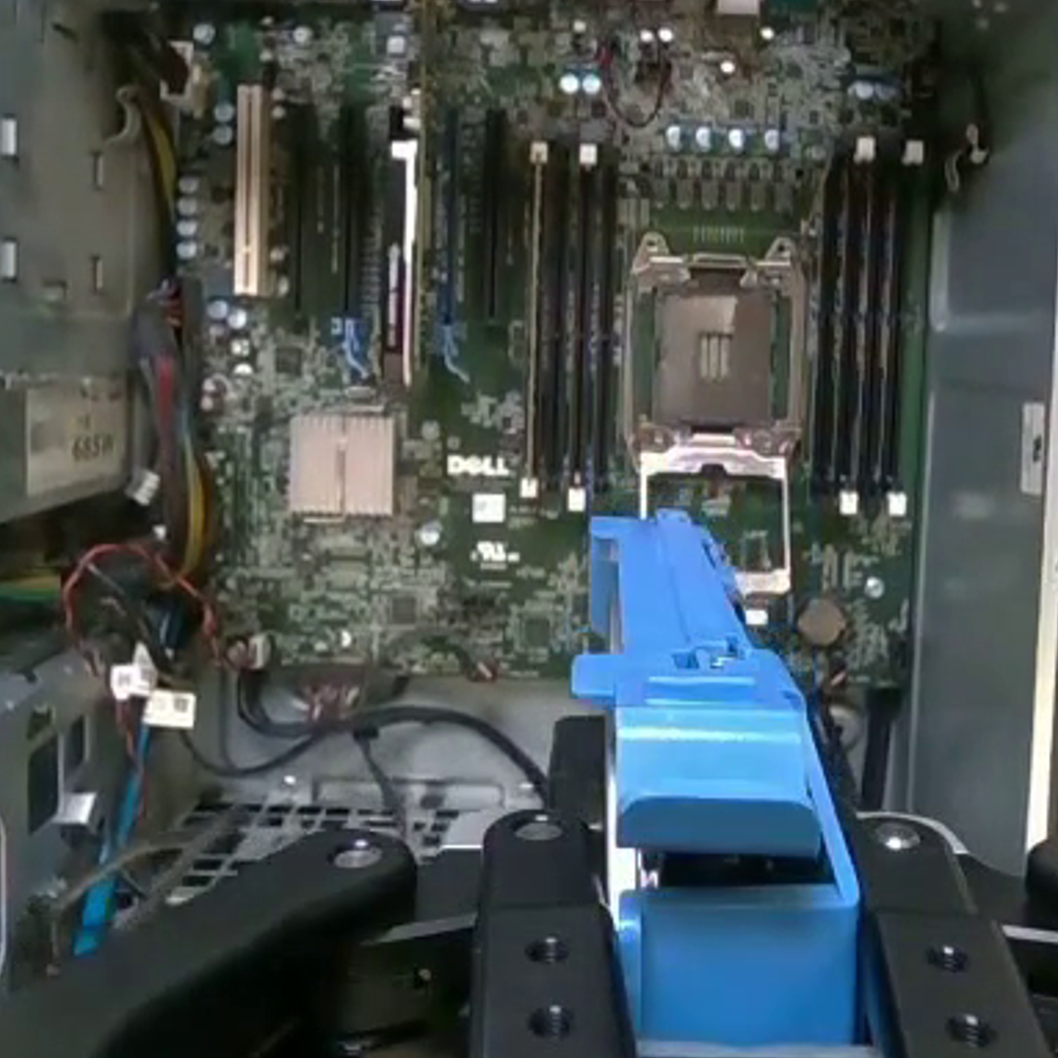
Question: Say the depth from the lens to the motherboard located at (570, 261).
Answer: about 46.7cm

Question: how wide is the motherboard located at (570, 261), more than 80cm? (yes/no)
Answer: no

